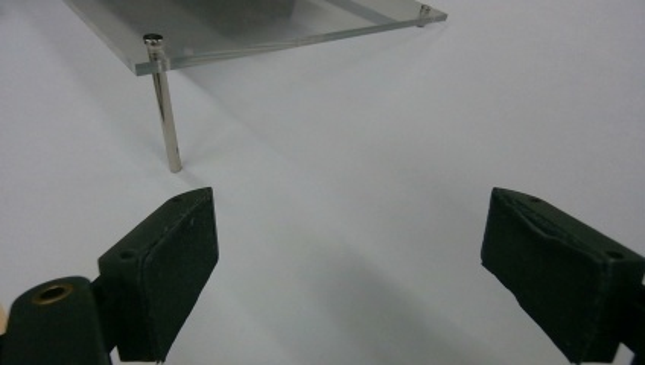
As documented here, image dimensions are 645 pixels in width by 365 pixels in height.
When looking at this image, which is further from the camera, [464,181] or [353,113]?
[353,113]

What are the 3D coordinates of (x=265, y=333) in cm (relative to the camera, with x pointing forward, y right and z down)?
(12.7, -2.1, 5.8)

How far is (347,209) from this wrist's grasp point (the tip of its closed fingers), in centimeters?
5.0

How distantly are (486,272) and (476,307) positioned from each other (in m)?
0.017

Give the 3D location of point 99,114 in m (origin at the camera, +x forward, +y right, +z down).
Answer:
(0.202, -0.136, -0.042)

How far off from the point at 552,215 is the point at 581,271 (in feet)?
0.055

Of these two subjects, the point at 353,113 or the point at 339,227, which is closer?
the point at 339,227

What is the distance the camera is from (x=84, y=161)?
179 mm

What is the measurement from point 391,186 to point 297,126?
0.219ft

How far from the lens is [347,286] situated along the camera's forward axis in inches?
5.47

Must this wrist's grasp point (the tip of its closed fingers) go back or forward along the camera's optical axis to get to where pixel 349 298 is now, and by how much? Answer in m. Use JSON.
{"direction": "forward", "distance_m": 0.024}

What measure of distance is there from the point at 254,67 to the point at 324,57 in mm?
52

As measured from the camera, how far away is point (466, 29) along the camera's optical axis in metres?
0.266

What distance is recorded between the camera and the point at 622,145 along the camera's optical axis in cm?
18.9

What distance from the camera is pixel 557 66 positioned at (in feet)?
0.774

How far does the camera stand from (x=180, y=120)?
0.199 metres

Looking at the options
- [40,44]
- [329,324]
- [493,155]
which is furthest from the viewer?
[40,44]

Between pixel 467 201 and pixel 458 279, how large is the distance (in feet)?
0.140

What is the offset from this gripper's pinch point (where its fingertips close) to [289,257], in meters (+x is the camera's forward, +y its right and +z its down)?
(0.034, -0.023, 0.025)

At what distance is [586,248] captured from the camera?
6.4cm

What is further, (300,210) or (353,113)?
(353,113)

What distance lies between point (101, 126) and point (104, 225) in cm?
7.3

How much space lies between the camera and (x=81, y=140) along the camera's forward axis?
0.619ft

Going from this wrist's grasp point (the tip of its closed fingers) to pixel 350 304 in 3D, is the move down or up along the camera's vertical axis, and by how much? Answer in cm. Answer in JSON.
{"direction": "down", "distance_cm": 4.1}

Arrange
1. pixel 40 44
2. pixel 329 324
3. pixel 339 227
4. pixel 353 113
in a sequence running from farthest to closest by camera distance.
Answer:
pixel 40 44 → pixel 353 113 → pixel 339 227 → pixel 329 324

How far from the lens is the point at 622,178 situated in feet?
0.573

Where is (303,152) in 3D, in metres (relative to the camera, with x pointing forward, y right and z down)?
(0.185, -0.010, -0.017)
